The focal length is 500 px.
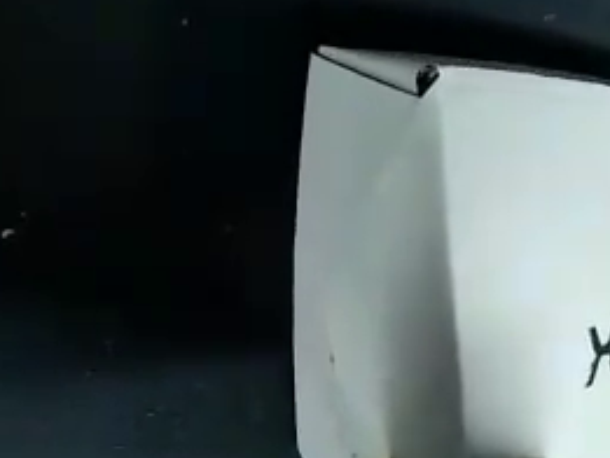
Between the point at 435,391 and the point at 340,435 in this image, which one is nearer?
the point at 435,391

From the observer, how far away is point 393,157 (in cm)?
8.6

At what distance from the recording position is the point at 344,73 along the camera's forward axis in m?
0.10

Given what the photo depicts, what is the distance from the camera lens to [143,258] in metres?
0.12

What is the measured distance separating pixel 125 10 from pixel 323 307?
83 millimetres

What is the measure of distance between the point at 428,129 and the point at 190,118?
0.06m

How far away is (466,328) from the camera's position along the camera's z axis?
0.08 metres

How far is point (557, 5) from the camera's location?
12.1 cm

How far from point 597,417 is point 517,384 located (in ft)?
0.13

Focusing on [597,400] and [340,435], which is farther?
[340,435]

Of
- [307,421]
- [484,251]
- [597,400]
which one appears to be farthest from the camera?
[307,421]

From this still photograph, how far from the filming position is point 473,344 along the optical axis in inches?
3.29

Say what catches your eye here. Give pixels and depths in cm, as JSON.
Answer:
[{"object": "box", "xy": [520, 258], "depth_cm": 8.5}]

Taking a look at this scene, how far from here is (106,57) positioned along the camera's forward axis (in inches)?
3.63

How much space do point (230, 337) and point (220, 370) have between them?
0.042ft

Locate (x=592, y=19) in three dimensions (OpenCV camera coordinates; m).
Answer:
(0.084, -0.070, 0.127)

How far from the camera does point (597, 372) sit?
0.10 meters

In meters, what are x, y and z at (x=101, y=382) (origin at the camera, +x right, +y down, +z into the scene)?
(-0.061, 0.040, 0.129)
